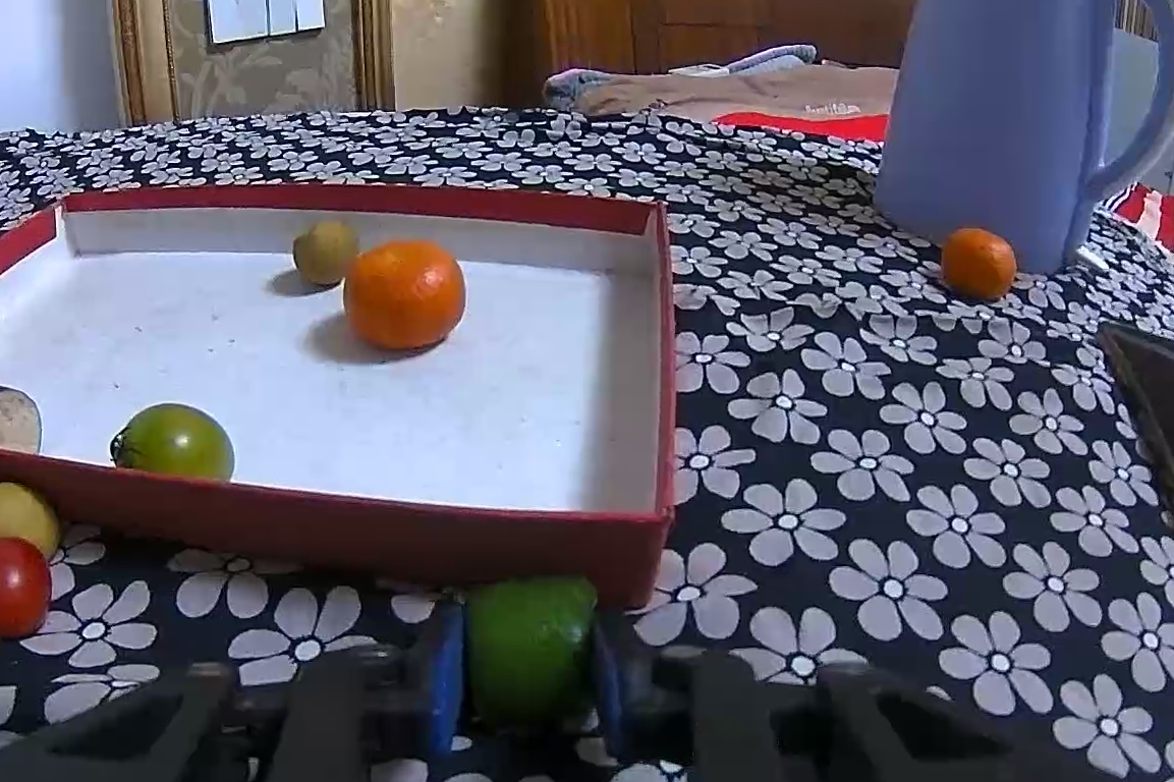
Query: need width of the small fruit at 404,290
Result: about 4.4 cm
Query: Depth-wise, the small fruit at 404,290 or the green lime-like fruit at 167,437: which comes first?
Result: the green lime-like fruit
Query: Length of the straight line joining the cherry tomato at 8,570 and the green lime-like fruit at 167,437?
Result: about 5.9 cm
